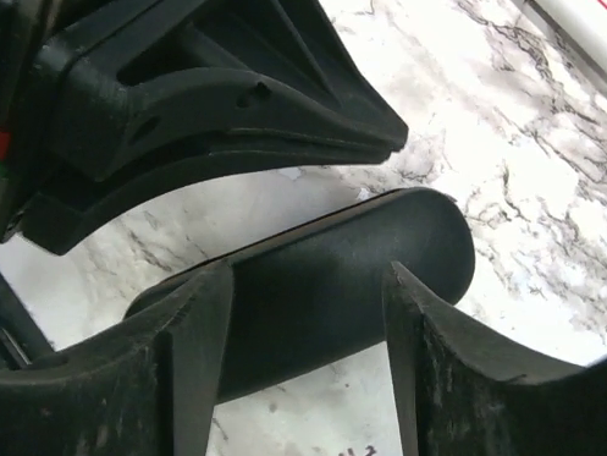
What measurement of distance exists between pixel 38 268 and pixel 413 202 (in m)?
0.198

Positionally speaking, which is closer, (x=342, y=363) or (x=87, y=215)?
(x=87, y=215)

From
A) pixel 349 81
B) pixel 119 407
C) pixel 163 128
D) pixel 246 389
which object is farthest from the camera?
pixel 246 389

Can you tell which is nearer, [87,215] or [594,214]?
[87,215]

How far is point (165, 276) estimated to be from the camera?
0.256 meters

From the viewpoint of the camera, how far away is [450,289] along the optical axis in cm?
20.8

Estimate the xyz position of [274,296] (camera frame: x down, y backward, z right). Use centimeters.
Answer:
(2.8, -19.7, -1.2)

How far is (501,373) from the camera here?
0.206 ft

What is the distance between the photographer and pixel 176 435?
0.097 meters

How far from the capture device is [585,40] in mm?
247

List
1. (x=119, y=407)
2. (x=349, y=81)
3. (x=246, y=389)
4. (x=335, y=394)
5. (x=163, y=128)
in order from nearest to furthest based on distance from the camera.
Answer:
(x=119, y=407), (x=163, y=128), (x=349, y=81), (x=246, y=389), (x=335, y=394)

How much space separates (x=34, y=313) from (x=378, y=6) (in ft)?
0.830

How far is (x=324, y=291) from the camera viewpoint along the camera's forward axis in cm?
19.8

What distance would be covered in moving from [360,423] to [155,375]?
179mm

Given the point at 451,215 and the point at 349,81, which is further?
the point at 451,215

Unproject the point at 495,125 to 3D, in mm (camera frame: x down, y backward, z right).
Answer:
(-57, -259, 107)

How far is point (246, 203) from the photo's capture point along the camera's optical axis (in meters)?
0.259

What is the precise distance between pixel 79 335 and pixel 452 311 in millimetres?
216

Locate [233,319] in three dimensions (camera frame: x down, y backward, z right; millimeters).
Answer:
(37, -196, -28)

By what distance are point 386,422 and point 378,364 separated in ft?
0.092

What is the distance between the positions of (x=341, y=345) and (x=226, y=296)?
0.248ft

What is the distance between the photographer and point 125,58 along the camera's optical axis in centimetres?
8.5

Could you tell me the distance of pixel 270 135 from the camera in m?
0.140
